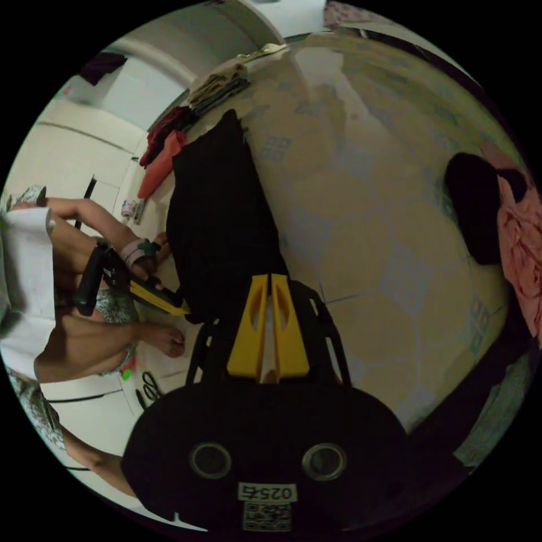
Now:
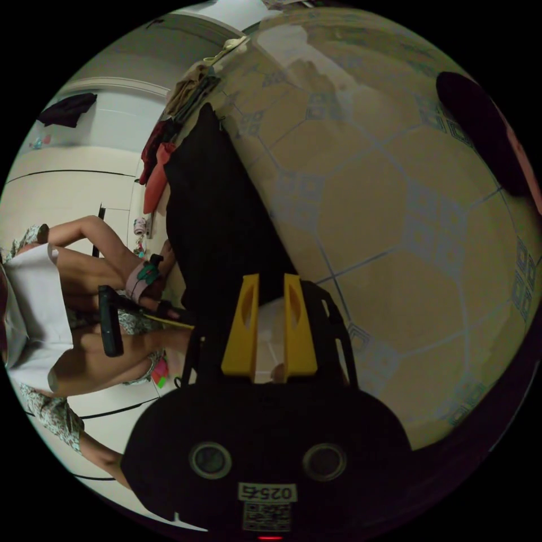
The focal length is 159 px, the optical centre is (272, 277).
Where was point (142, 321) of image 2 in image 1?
[122, 311]
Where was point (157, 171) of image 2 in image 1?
[163, 158]
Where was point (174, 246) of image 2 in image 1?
[170, 240]
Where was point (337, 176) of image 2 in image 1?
[342, 225]
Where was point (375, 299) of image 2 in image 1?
[352, 322]
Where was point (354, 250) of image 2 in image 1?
[343, 285]
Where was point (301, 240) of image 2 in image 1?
[303, 268]
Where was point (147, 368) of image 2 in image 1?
[122, 360]
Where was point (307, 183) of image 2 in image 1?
[317, 223]
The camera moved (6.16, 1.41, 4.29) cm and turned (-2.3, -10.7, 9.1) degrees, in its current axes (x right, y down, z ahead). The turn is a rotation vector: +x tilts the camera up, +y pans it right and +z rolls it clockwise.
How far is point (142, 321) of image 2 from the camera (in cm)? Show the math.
In image 1: (122, 311)
Lens distortion: too large to triangulate
Depth by eye ≈ 50.4 cm
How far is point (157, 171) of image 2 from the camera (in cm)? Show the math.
In image 1: (163, 158)
Lens distortion: too large to triangulate
Depth by eye ≈ 57.7 cm
